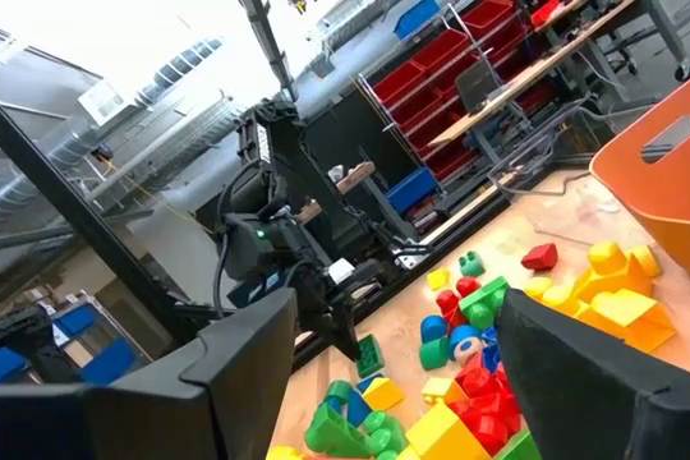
- For reaching the blue block near [433, 325], does the yellow one-stud block near [382, 395] go up or down in the picture?
- up
- Looking at this photo, which direction (right or left) should the gripper shift to avoid the blue block near [433, 325]?
- left
